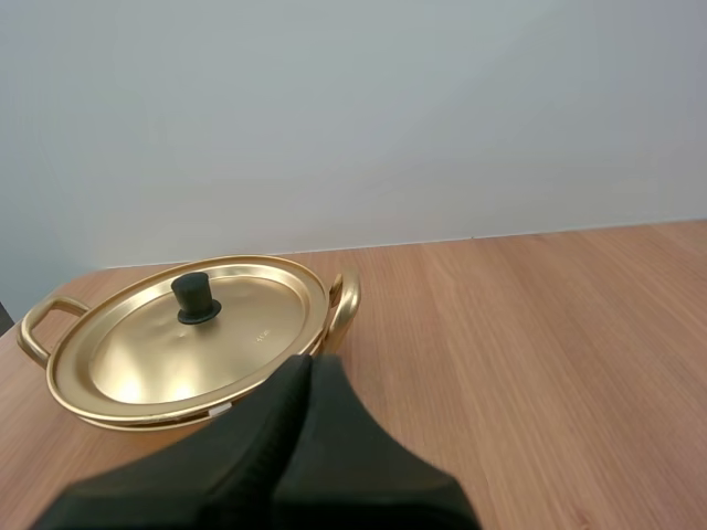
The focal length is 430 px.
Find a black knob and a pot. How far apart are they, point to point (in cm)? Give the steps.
Black knob: pixel (197, 298), depth ≈ 25.7 cm
Pot: pixel (64, 381), depth ≈ 22.8 cm
Gap in the image plane ≈ 7.4 cm
Depth gap = 25.7 - 22.8 = 2.9 cm
Distance = sqrt(gap in the image plane^2 + depth gap^2) = sqrt(7.4^2 + 2.9^2) = 7.9 cm
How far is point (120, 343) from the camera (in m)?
0.263
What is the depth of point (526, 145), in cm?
44.7
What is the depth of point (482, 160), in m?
0.454
